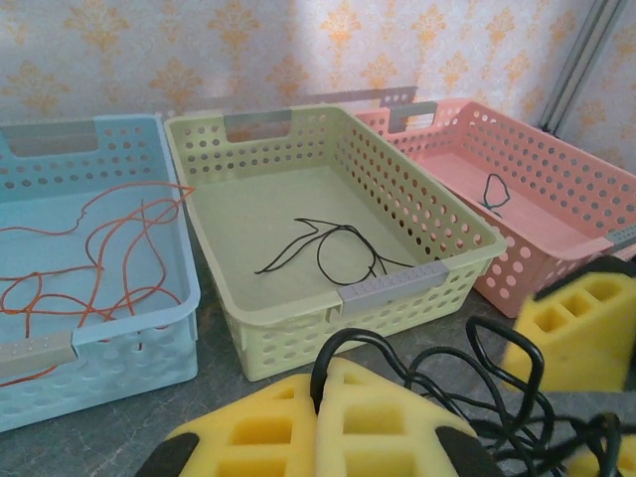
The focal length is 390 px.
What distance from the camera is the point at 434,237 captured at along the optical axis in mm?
363

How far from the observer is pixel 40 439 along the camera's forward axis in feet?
0.764

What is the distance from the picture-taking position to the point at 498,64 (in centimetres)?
65.2

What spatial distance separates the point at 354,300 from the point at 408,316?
0.293ft

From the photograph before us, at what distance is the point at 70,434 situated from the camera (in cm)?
23.6

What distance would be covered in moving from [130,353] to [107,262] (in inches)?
6.24

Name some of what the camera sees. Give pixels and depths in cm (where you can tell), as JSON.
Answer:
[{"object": "pink basket", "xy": [537, 267], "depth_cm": 29.7}, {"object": "green basket", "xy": [297, 319], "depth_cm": 23.8}, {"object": "thin black cable", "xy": [373, 249]}]

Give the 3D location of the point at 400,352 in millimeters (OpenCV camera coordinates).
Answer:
(68, 88, 304)

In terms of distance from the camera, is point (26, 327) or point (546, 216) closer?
point (26, 327)

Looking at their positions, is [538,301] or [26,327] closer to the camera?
[538,301]

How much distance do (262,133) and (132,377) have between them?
1.011ft

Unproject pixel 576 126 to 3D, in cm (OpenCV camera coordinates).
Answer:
(50.9, -21.8, 74.7)

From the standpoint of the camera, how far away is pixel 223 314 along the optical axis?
0.319m

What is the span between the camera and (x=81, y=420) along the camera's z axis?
0.798ft

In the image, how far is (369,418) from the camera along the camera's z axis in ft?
0.222

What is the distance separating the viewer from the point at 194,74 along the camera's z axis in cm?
46.5

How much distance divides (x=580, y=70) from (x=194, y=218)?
76.6cm

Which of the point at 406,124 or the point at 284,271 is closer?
the point at 284,271
